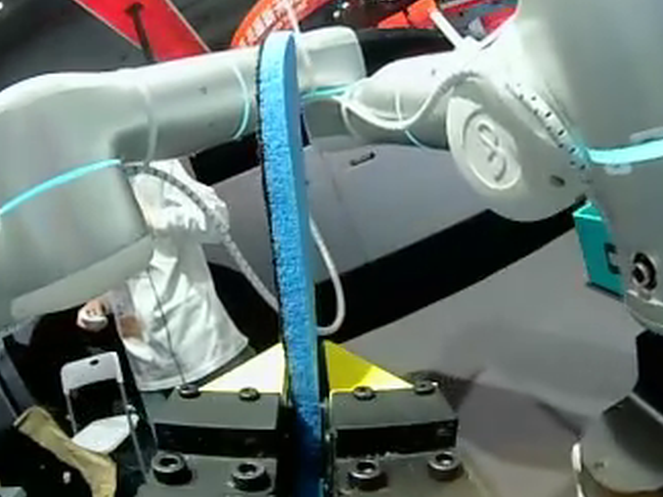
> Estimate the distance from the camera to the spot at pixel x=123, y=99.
13.1 in
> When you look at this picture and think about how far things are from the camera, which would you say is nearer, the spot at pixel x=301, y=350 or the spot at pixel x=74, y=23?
the spot at pixel x=301, y=350
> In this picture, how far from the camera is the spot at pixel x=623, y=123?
4.5 in
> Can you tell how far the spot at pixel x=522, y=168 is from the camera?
7.5 in
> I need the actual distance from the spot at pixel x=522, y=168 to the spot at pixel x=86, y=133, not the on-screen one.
12.4 in
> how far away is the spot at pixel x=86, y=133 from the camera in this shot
11.9 in
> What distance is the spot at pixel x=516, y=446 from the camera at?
17.8 in
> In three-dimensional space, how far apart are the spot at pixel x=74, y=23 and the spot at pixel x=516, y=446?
279.0 in
